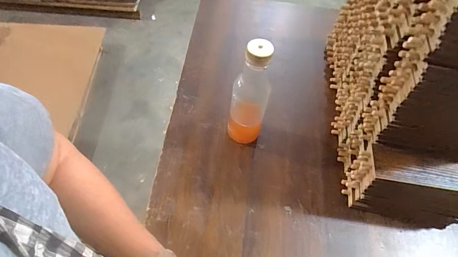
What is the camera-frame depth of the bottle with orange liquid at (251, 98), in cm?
52.1
